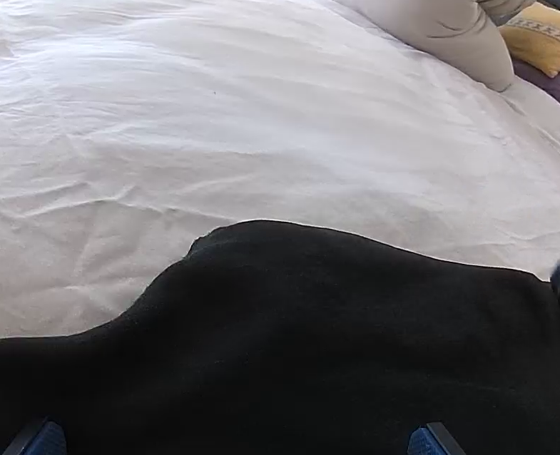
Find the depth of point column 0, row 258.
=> Looks like 13.1 centimeters.
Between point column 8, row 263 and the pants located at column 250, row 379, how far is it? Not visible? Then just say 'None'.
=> Around 9.3 centimeters.
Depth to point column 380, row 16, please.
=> Around 108.3 centimeters.
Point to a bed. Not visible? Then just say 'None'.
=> column 36, row 115
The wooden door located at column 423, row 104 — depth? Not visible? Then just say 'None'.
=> None
